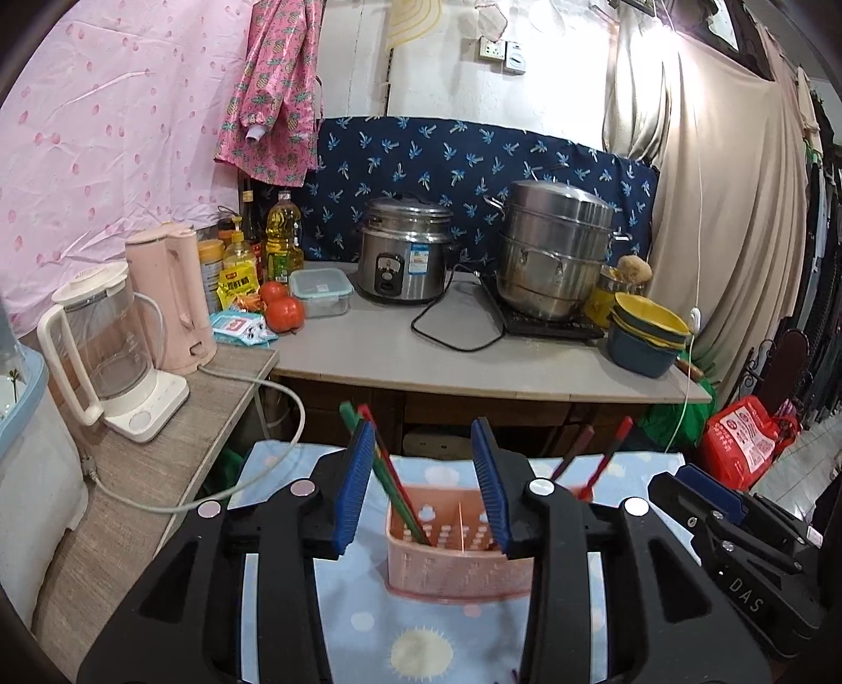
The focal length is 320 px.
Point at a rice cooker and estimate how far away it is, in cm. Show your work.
Pixel: (405, 258)
Edges: (359, 247), (449, 254)
Apparent size = sqrt((449 - 359)^2 + (254 - 247)^2) = 90 px
Actual size: about 23.0 cm
Distance = focal length * actual size / apparent size = 320 * 23.0 / 90 = 81.8 cm
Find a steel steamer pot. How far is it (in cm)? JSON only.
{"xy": [553, 252], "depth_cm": 66.6}
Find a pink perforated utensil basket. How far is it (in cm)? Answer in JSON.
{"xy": [458, 557], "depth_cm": 20.4}
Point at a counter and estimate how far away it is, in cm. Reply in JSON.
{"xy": [473, 358], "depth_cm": 66.2}
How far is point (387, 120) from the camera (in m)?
0.832
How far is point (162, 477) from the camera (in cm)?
27.9
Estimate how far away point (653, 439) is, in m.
0.785
